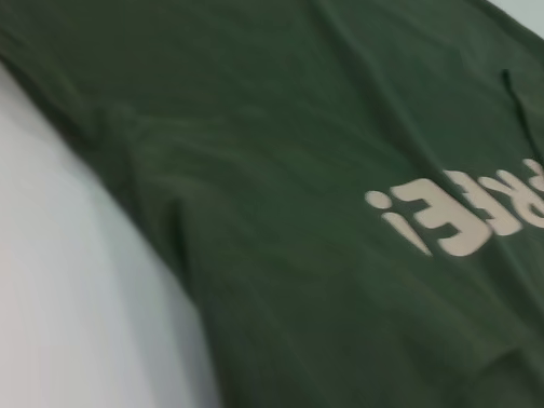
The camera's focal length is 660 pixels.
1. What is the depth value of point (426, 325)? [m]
0.289
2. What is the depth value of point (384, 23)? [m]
0.534
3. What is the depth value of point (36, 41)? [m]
0.354
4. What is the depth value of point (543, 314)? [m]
0.328
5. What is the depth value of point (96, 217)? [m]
0.286
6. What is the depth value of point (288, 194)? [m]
0.331
